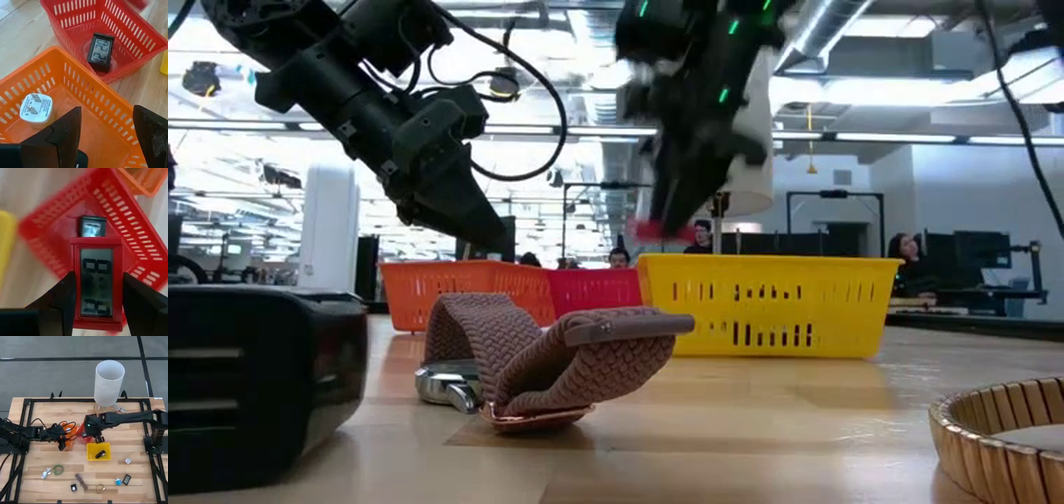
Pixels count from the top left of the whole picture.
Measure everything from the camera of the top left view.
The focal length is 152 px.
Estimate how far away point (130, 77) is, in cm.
23.0
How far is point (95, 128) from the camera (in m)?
0.19
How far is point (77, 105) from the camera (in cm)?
19.7
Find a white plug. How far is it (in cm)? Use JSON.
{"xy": [36, 109], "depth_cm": 15.3}
